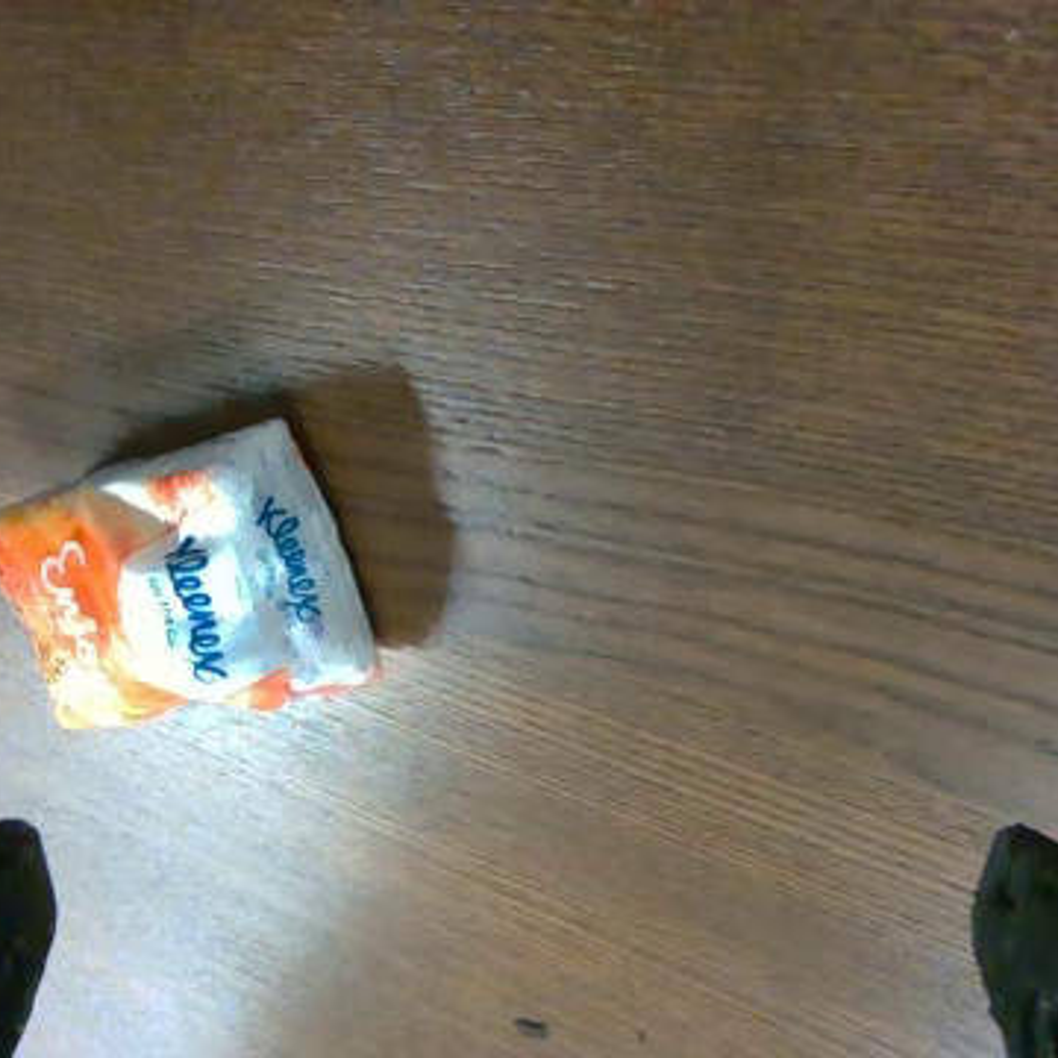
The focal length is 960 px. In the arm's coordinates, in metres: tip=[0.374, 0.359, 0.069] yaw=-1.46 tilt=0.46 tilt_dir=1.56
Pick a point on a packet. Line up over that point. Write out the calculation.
Packet: at (180, 574)
Going straight down, the gripper lands at: (711, 587)
Offset right in the picture: about -0.087 m
Offset up in the picture: about -0.002 m
Picture right, in the arm's axes = (cos(yaw), sin(yaw)) = (cos(-1.46), sin(-1.46)) = (0.111, -0.994)
Picture up, in the arm's axes = (-sin(yaw), cos(yaw)) = (0.994, 0.111)
Move = offset right * picture right + offset up * picture up = -0.087 * (0.111, -0.994) + (-0.002) * (0.994, 0.111) = (-0.012, 0.086) m
Target = tip + move = (0.374, 0.359) + (-0.012, 0.086) = (0.362, 0.445) m
Length of the move = sqrt((-0.012)^2 + 0.086^2) = 0.087 m
Lined up before the move (within 0.02 m)? 0.087 >= 0.02, so no
